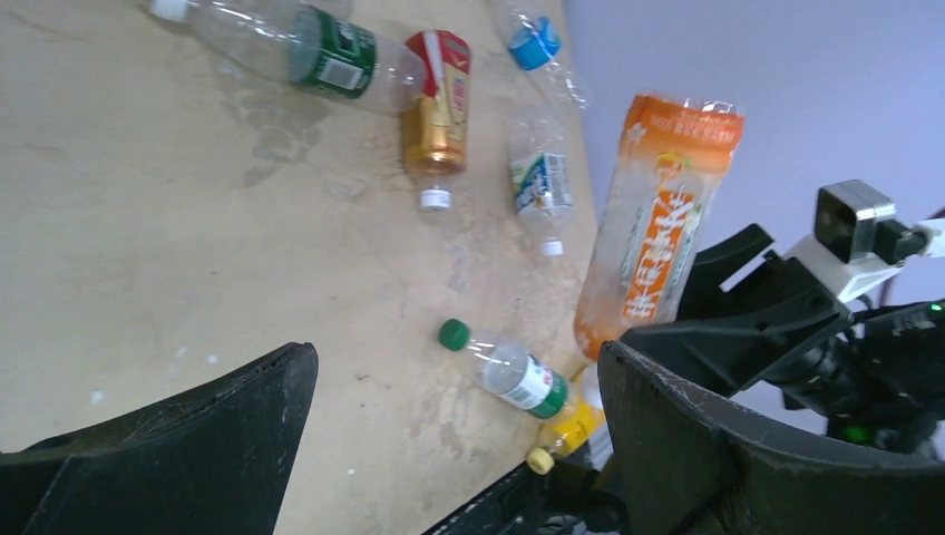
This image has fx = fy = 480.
**is the gripper right of the orange bottle at column 680, row 138
Yes or no?**
No.

**Operator check: the green cap at column 454, row 331 left or right of TCP? Tell me briefly.**
Pretty sure it's left.

**does the gripper need to shift right to line up with the green label at column 332, row 49
Yes or no?**
No.

